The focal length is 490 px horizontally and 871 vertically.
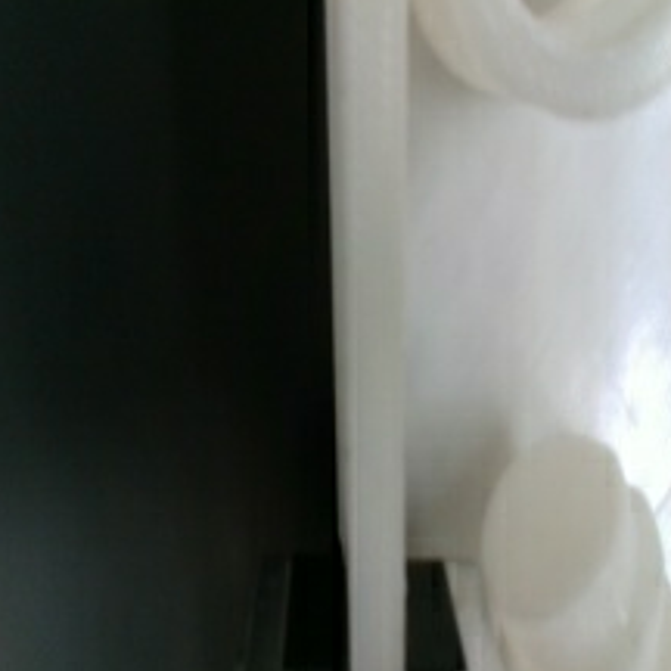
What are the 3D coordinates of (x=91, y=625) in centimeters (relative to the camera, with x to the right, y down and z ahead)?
(-4.6, 3.1, 9.4)

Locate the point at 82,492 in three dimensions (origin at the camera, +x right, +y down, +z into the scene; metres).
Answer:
(-0.046, 0.016, 0.089)

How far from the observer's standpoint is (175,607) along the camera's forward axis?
96mm

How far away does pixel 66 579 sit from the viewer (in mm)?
92

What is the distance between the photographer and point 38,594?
91 mm

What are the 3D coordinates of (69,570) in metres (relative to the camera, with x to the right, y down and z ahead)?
(-0.049, 0.024, 0.091)

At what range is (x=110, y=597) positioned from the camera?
0.307 feet

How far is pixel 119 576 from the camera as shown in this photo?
0.305ft

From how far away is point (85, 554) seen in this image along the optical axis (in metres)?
0.091

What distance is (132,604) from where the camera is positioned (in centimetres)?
9.4

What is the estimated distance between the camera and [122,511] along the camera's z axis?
91mm

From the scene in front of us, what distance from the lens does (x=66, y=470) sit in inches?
3.45
